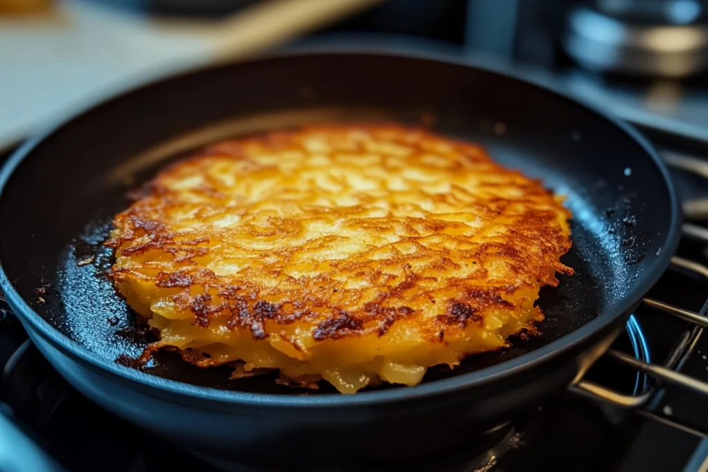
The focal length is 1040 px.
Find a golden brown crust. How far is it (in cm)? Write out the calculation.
Position in the image: (341, 238)
Edge pixels: (110, 242), (567, 238)
Size in pixels = √((567 - 110)² + (242 - 238)²) = 457 px
Actual size ≈ 17.5 cm
Depth = focal length · actual size / size in pixels = 1040 · 17.5 / 457 = 39.8 cm
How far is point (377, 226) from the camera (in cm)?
40.2
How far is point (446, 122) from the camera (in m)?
0.516
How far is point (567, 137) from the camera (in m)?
0.480
